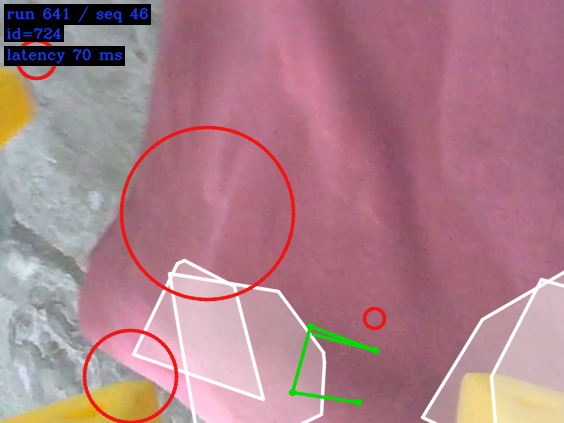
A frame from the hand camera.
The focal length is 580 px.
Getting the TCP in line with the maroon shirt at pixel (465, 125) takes 5.0 centimeters right and 1.1 centimeters up.
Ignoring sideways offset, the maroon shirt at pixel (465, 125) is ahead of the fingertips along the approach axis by 10.2 centimeters.
